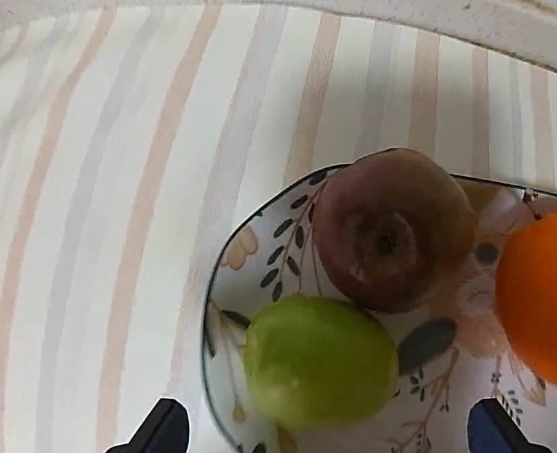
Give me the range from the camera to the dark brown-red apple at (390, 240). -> 5.4 inches
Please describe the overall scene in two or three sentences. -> A patterned plate decorated with leaves and flowers rests on a pale cloth with pinkish and grey stripes. It holds a dark red round fruit, a green fruit and a bright orange round fruit that is partly cut off by the edge of the picture. Two black gripper tips are visible along the bottom of the view.
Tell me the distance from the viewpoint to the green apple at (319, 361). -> 5.3 inches
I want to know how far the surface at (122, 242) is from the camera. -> 8.3 inches
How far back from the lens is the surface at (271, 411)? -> 5.2 inches
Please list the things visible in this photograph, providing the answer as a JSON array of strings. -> ["dark red round fruit", "green fruit", "orange round fruit", "plate with a floral and leaf pattern", "striped cloth", "black gripper fingertips"]
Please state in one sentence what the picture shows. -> The picture shows dark red, green and orange fruits on a decorated plate set upon a striped cloth, with the black tips of a gripper in the foreground.
